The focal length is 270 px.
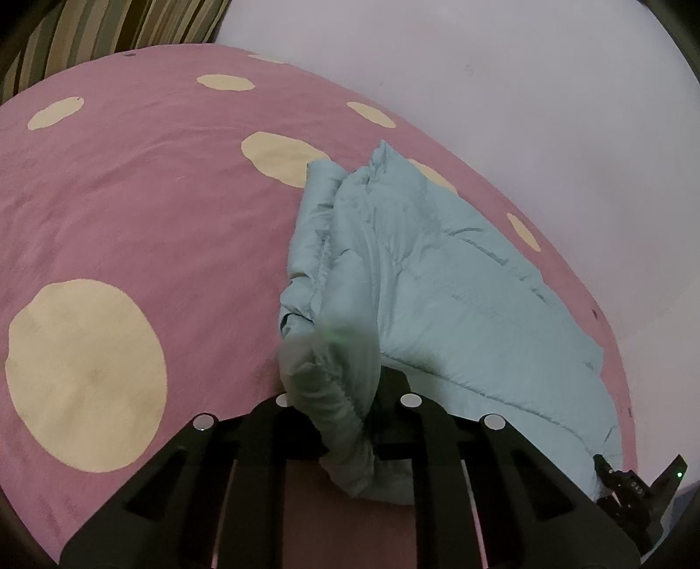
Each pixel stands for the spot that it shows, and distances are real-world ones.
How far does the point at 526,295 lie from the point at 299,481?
280 millimetres

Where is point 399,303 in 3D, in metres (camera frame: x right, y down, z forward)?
(0.031, 0.012, 0.172)

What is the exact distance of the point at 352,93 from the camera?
54.7cm

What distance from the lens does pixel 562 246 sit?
1.967 ft

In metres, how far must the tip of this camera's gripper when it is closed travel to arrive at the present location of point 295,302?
0.037

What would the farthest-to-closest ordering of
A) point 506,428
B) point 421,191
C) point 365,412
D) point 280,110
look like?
point 280,110 → point 421,191 → point 365,412 → point 506,428

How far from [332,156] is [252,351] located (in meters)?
0.229

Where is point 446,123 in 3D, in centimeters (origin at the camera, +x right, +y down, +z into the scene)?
(23.4, -39.5, 55.1)

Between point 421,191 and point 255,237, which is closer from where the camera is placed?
point 255,237

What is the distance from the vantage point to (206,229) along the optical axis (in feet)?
0.480

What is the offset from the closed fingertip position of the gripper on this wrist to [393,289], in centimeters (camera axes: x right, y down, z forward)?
(2.8, -3.1, 4.2)

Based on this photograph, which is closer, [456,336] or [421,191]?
[456,336]

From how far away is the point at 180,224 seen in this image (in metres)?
0.137

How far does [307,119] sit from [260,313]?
0.297 m

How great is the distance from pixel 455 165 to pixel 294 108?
36.6 centimetres

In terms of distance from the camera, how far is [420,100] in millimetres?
537

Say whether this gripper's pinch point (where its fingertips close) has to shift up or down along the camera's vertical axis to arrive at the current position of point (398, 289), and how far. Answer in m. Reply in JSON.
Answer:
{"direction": "up", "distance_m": 0.031}

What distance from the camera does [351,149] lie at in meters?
0.308

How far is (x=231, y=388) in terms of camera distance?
0.106 metres

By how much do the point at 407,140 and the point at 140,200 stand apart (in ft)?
1.513

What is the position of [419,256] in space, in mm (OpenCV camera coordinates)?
(53, -21, 203)

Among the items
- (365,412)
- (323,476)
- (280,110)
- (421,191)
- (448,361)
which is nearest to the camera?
(365,412)

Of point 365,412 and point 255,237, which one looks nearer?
point 365,412

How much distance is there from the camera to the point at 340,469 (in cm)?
8.5

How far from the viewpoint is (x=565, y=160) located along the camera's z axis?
1.541 ft

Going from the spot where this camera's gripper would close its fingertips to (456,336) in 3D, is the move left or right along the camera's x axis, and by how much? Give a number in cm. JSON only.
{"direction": "right", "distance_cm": 7.3}

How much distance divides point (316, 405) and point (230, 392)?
2.14 inches
